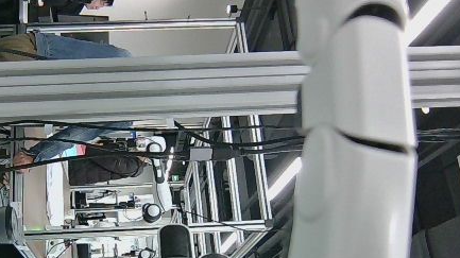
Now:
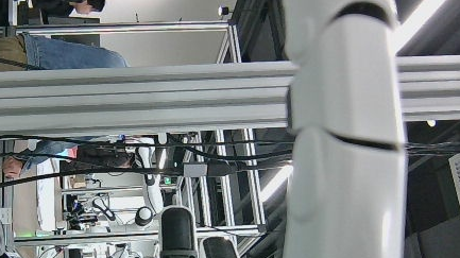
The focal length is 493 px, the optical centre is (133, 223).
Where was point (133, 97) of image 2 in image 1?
[141, 85]
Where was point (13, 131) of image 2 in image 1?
[29, 116]
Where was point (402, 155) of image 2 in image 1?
moved
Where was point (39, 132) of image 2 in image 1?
[54, 117]
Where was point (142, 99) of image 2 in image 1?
[150, 86]
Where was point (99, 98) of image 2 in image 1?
[110, 85]
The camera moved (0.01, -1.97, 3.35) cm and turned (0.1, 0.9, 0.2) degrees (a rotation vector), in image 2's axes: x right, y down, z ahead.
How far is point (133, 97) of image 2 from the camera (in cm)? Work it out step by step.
Match in image 1: (141, 85)
Lens distortion: small
Corrected for the turn = (141, 85) rotated by (-0.1, -0.9, -0.2) degrees = (133, 86)
Disparity in y = 86 - 97 = -11 px
Pixels from centre = 86 - 223 = -137 px
Depth = (focal length * move down - pixels from centre * move ahead) / disparity = (493 * (-1.97) - (-137) * 3.35) / (-11) = (-971.21 - (-458.95)) / (-11) = -512.26 / (-11) = 46.6 cm
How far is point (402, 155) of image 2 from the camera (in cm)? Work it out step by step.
Match in image 1: it moved, so can't triangulate
Depth ~ 8.7 cm
